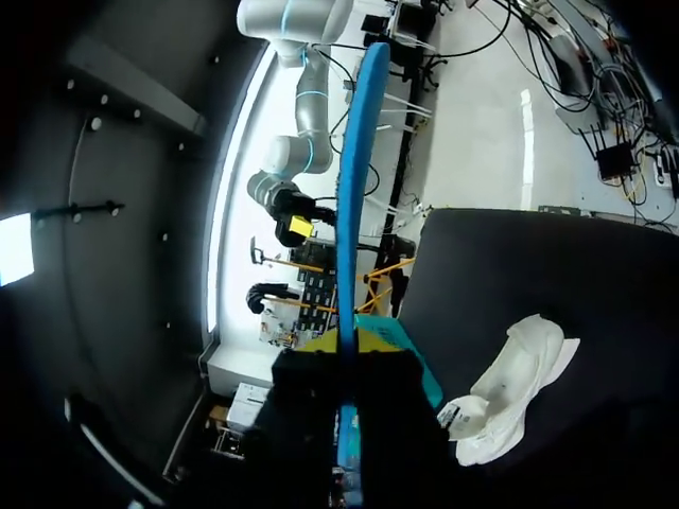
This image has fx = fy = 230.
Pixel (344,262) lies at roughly 8.6 centimeters from the camera.
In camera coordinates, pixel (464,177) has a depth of 167.8 centimeters.
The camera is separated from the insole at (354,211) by 8.1 centimeters.
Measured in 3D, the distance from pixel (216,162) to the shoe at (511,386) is 323.5 centimeters.
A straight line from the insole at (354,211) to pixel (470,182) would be 190.4 centimeters long.
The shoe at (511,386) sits 17.8 centimeters from the camera.
